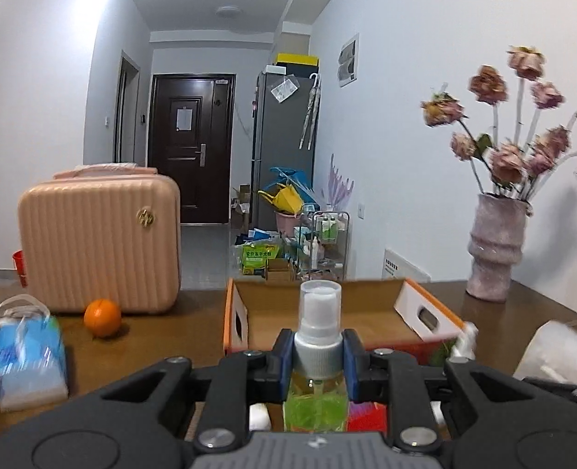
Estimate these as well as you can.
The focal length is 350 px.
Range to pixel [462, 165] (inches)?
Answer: 44.0 inches.
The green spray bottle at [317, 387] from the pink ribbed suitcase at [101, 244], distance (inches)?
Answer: Approximately 19.9 inches.
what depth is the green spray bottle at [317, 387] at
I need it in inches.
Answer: Maybe 5.1 inches.
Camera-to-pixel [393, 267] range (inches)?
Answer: Somewhere near 63.5 inches.
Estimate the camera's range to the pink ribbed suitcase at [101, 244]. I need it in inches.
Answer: Depth: 20.3 inches.
